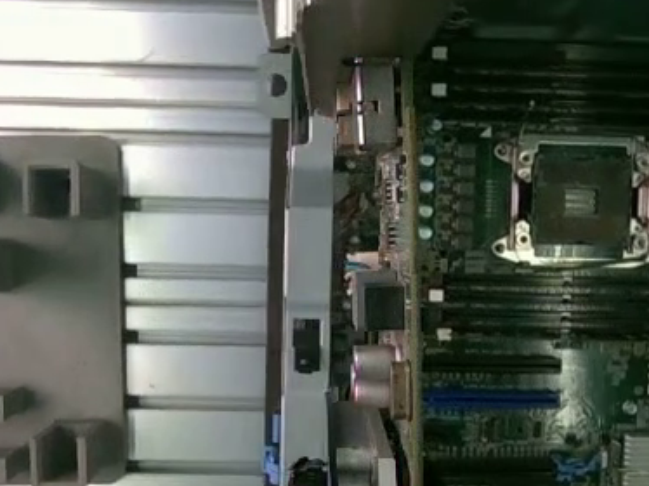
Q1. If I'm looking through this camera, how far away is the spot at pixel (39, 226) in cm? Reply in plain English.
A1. Close to 40.8 centimetres.

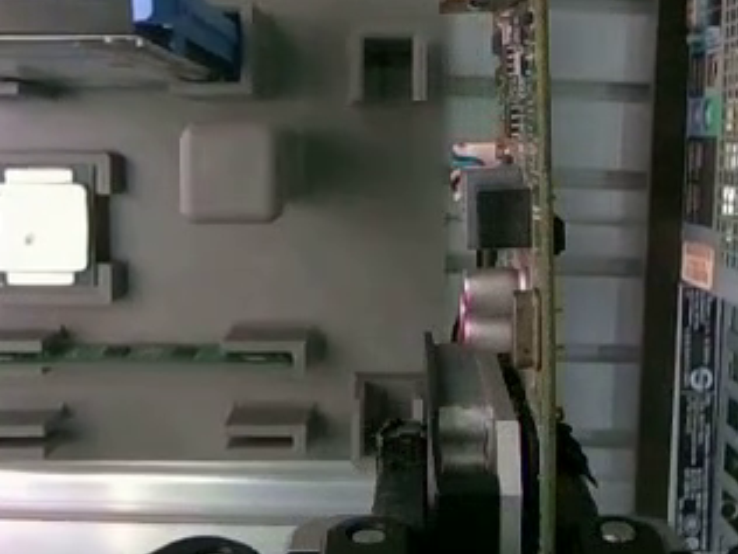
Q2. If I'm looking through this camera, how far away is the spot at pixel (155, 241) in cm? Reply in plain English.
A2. Close to 41.6 centimetres.

